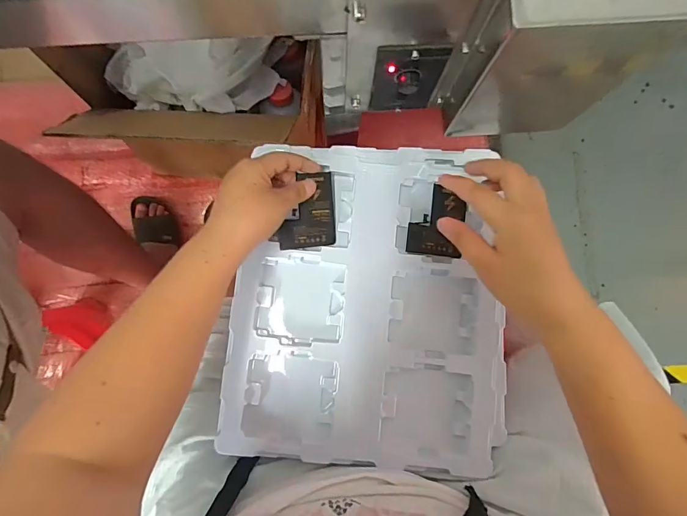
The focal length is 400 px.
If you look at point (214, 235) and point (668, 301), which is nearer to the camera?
point (214, 235)

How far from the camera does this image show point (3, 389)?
1.411ft

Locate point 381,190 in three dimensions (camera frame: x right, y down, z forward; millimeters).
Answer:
(40, -73, 426)

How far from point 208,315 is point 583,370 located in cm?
27.5

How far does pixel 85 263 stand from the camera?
2.170 feet

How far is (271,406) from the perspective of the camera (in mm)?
406

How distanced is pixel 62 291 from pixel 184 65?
63.3 cm

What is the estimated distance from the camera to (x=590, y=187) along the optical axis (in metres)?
1.016

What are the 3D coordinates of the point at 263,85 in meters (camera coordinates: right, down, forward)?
(-0.145, -0.310, 0.715)

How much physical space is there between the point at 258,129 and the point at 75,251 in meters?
0.380

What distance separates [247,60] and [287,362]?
0.545 metres

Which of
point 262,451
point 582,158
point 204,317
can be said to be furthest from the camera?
point 582,158

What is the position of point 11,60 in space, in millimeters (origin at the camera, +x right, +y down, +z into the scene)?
(-805, -479, 960)

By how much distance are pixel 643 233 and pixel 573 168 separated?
0.890 feet

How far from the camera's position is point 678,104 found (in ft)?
3.416

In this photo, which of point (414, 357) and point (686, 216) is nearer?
point (414, 357)

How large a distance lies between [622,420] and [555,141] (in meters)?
0.943

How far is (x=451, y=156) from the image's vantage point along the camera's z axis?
0.439 m

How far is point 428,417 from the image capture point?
413mm

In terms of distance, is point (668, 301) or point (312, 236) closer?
point (312, 236)

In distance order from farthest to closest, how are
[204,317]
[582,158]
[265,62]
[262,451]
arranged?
[582,158], [265,62], [262,451], [204,317]

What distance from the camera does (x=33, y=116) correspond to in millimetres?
1017

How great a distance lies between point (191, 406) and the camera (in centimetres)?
47.4
